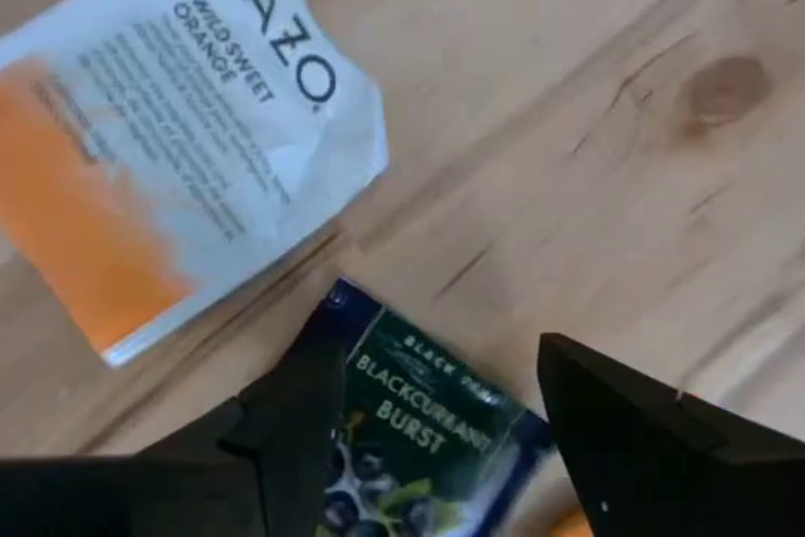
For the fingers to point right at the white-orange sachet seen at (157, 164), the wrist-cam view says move up.
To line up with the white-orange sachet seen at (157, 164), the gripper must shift left.
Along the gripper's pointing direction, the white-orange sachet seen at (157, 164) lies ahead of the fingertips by 1.0 centimetres.
